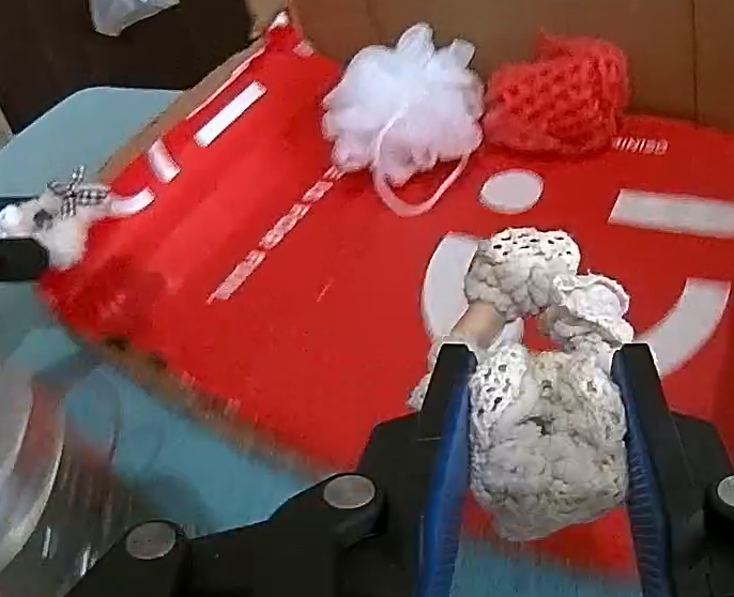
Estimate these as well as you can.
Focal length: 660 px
- Would you say the spot at pixel column 216, row 24 sits under 120 cm away from the camera?
(A) No (B) Yes
- (A) No
- I'm wondering how far the spot at pixel column 168, row 544 is from the spot at pixel column 375, row 471.
(A) 3.1 cm (B) 1.7 cm (C) 0.9 cm
- (A) 3.1 cm
- In this photo, does the spot at pixel column 250, row 50 lie less than 71 cm from the point the shot was taken from?
(A) No (B) Yes
- (B) Yes
- What's the camera depth reading for the spot at pixel column 294, row 154?
(A) 26.3 cm (B) 42.1 cm
- (B) 42.1 cm
- Checking: how far is the spot at pixel column 236, row 554 from the spot at pixel column 294, row 154?
(A) 36.1 cm (B) 18.1 cm
- (A) 36.1 cm
- How far back from the lens is the spot at pixel column 236, row 554?
(A) 8.3 cm (B) 16.7 cm
- (A) 8.3 cm
- Depth estimate for the spot at pixel column 375, row 471, please.
(A) 5.5 cm (B) 26.3 cm (C) 9.3 cm (D) 15.6 cm
- (C) 9.3 cm
- Estimate the camera's range to the spot at pixel column 168, row 544.
(A) 3.7 cm (B) 16.5 cm (C) 7.9 cm
- (C) 7.9 cm
